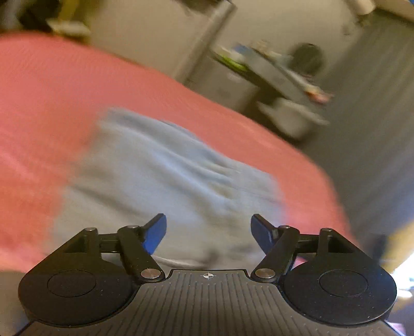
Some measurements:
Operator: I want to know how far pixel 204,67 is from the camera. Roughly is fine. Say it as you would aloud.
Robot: Five feet
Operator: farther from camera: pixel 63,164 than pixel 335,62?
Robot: No
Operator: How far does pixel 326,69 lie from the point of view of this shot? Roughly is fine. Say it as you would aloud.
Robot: Five feet
